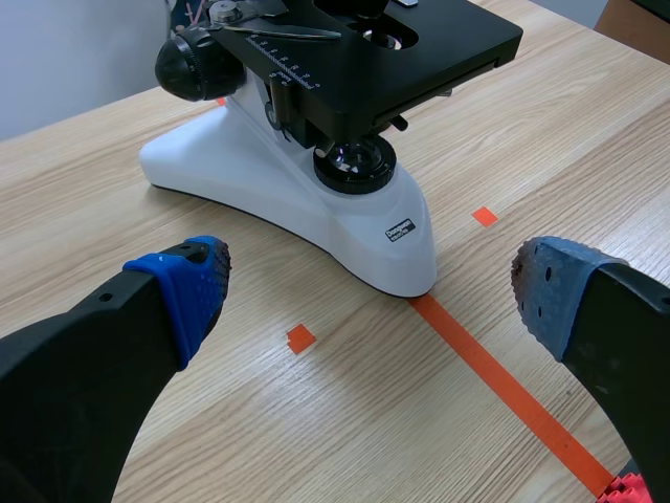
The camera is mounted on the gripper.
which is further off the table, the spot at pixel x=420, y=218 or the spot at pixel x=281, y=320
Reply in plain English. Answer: The one that's higher is the spot at pixel x=420, y=218.
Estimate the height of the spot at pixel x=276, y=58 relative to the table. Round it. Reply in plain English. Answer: The spot at pixel x=276, y=58 is 19 centimetres above the table.
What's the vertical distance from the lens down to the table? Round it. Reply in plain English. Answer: The lens's height over the table is 30 centimetres.
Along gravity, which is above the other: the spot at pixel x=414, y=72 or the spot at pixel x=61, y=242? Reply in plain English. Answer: Of the spot at pixel x=414, y=72 and the spot at pixel x=61, y=242, the spot at pixel x=414, y=72 is higher.
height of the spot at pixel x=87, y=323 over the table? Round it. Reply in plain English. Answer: Measured up from the table, the spot at pixel x=87, y=323 is at 23 centimetres.
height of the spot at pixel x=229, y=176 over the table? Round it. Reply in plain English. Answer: The spot at pixel x=229, y=176 is 5 centimetres above the table.
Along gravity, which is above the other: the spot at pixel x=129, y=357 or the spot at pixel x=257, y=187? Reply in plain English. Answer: Of the spot at pixel x=129, y=357 and the spot at pixel x=257, y=187, the spot at pixel x=129, y=357 is higher.
